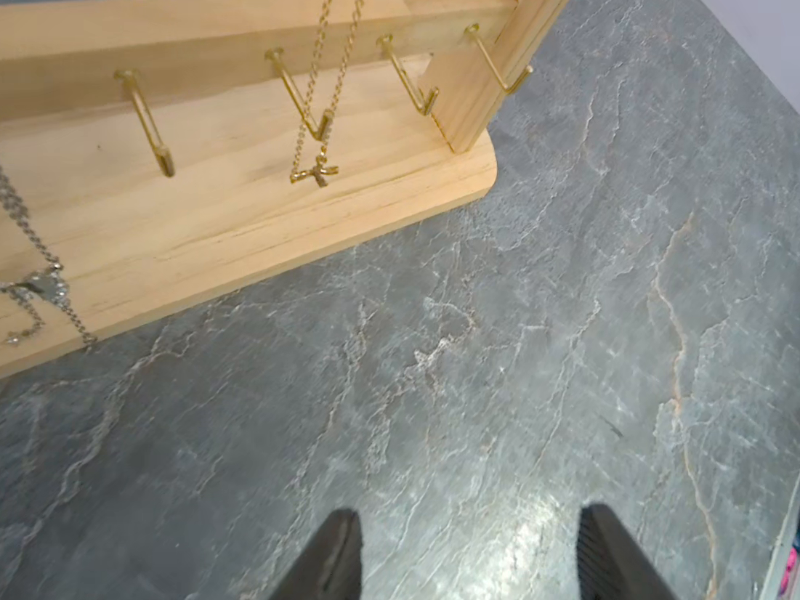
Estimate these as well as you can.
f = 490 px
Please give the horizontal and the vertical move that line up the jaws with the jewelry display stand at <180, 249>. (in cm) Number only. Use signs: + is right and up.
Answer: -10.9, 0.5
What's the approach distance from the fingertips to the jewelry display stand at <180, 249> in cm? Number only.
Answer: 10.8
